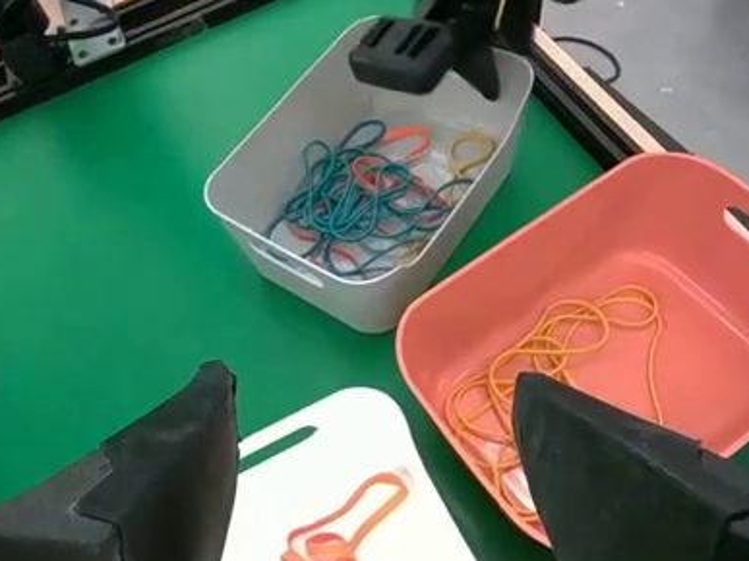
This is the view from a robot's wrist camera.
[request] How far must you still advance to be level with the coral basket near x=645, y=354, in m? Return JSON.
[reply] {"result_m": 0.234}
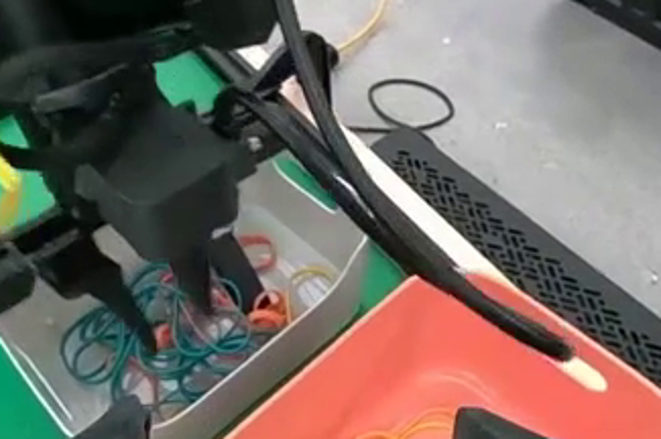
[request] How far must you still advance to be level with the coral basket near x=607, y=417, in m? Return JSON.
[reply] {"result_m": 0.176}
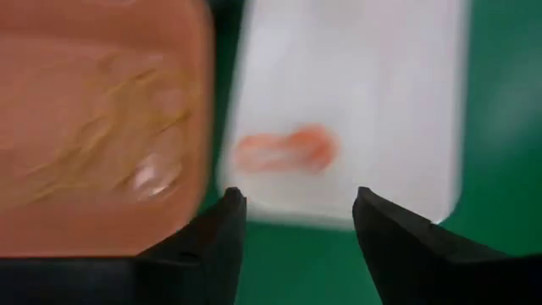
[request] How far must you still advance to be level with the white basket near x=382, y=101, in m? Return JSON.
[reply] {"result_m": 0.155}
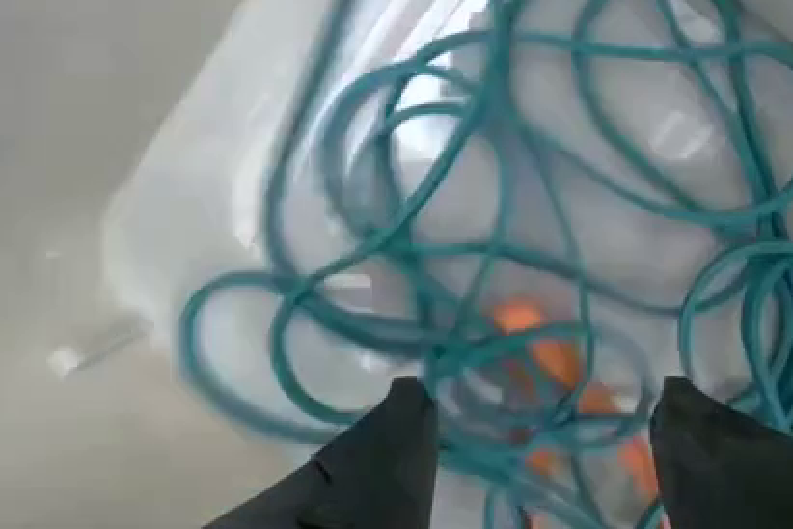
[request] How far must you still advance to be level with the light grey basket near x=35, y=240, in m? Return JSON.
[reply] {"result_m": 0.024}
